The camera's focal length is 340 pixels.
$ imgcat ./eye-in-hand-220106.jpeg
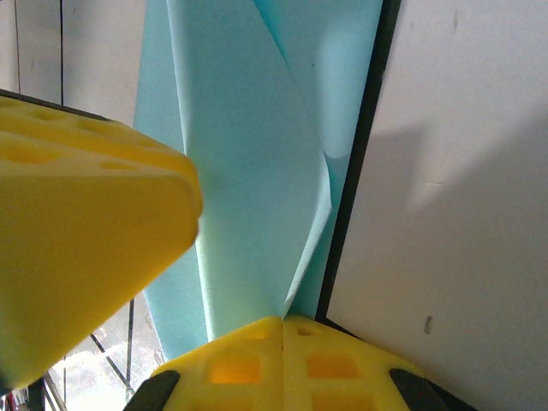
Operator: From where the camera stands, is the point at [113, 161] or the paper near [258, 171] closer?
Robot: The point at [113, 161]
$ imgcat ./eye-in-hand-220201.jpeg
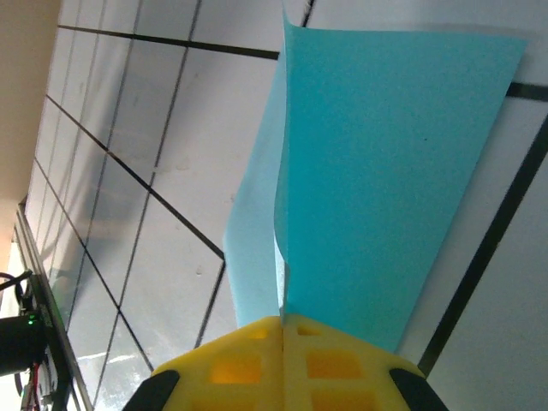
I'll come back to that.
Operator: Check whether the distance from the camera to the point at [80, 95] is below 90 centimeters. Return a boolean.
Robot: True
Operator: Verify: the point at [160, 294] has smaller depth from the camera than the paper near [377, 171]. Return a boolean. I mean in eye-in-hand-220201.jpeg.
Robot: False
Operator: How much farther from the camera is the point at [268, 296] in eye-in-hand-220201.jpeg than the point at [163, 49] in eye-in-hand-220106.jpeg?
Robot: 2.5 centimeters
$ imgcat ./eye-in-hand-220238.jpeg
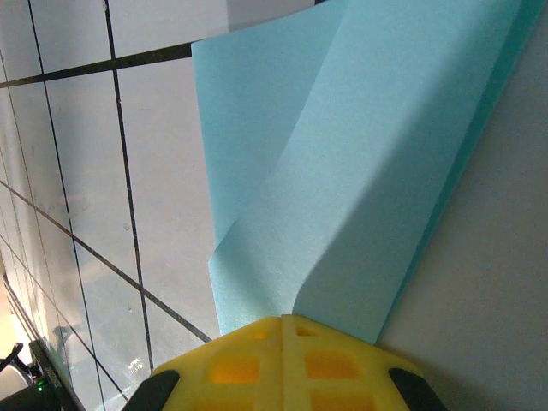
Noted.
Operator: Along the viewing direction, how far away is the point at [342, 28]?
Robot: Approximately 6.4 centimeters
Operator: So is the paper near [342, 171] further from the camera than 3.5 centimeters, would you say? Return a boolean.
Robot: True
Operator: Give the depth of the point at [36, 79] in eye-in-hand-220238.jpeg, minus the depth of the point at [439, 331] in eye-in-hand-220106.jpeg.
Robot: 14.0 centimeters
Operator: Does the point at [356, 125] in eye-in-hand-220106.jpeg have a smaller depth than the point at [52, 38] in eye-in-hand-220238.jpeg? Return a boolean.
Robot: True
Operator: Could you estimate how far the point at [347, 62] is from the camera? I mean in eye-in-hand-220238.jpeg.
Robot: Approximately 6.5 centimeters
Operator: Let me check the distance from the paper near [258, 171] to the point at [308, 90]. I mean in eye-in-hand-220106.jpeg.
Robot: Approximately 2.4 centimeters
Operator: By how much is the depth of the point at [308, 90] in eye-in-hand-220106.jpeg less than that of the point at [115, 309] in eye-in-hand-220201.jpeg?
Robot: 18.3 centimeters
